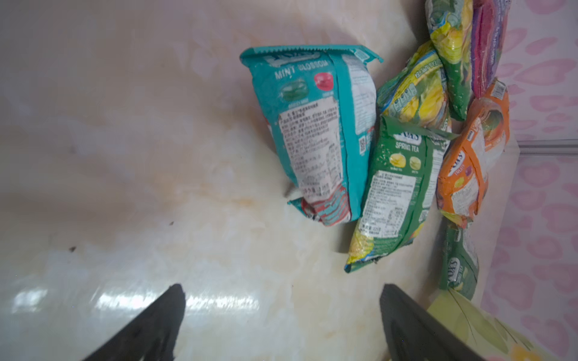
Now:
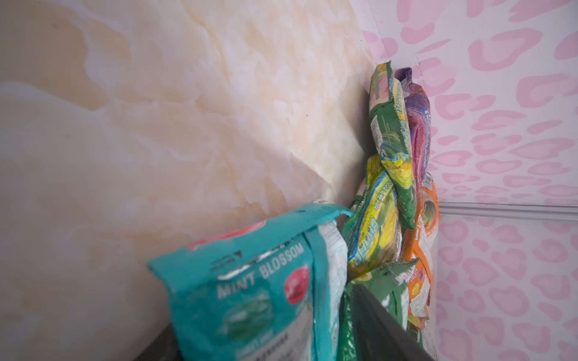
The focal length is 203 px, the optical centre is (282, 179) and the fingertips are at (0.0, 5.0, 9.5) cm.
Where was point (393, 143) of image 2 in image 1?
[441, 7]
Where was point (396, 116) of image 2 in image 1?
out of view
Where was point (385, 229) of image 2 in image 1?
[426, 101]
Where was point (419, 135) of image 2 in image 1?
[486, 19]
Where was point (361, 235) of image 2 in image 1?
[397, 92]
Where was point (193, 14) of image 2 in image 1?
out of view
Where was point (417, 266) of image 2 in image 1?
[465, 162]
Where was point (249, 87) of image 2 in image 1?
out of view
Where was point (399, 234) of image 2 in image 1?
[446, 124]
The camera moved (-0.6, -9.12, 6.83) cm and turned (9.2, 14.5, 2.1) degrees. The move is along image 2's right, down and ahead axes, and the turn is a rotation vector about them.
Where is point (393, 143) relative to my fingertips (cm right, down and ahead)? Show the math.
In image 1: (441, 7)
Lens distortion: small, but non-square pixels can throw off triangulation
Depth ≈ 17.3 cm
Right of the camera ≈ 9.5 cm
Down from the camera ≈ -2.9 cm
Offset = (right, down, depth) − fingertips = (9.5, -2.9, 17.3) − (0.0, 5.0, 9.5) = (9.5, -7.9, 7.8) cm
Between the fingers? no
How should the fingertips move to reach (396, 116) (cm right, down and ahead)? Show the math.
In image 1: out of view, so can't triangulate
Depth ≈ 18.7 cm
Right of the camera ≈ 10.6 cm
Down from the camera ≈ -5.5 cm
Offset = (right, down, depth) − fingertips = (10.6, -5.5, 18.7) − (0.0, 5.0, 9.5) = (10.6, -10.5, 9.2) cm
Between the fingers? no
